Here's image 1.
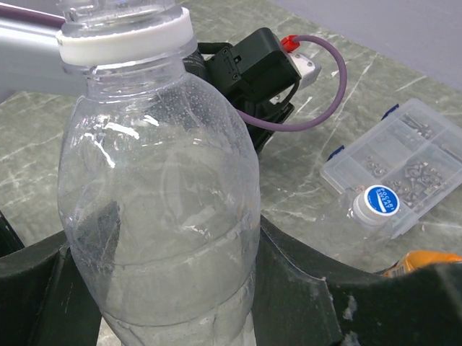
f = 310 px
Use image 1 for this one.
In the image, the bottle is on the left.
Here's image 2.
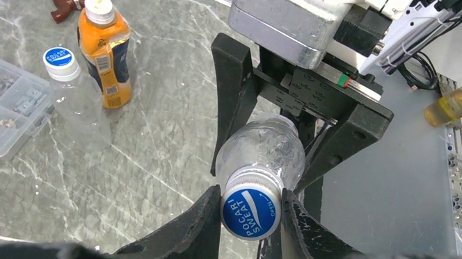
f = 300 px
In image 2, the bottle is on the left.
